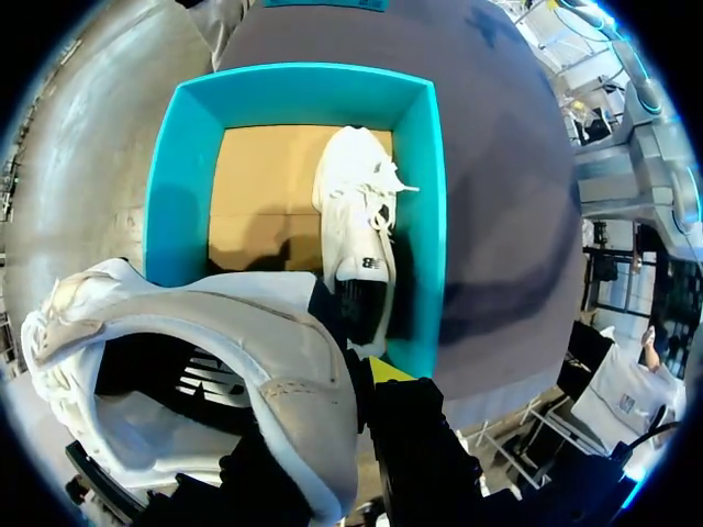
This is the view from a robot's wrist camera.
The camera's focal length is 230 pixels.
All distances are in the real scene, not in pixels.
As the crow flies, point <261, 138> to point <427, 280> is 305 millimeters.
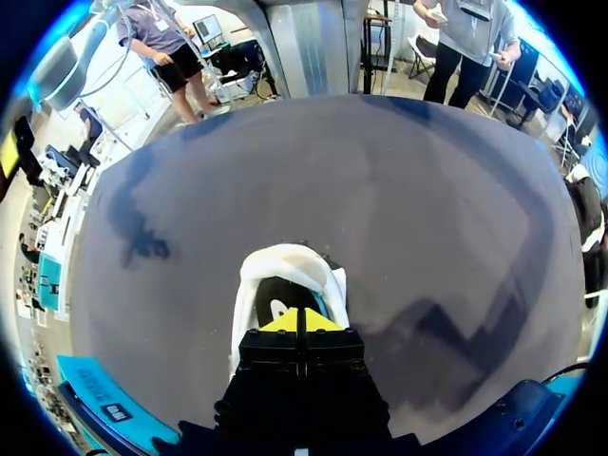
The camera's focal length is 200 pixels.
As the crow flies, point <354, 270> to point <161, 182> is 397 millimeters.
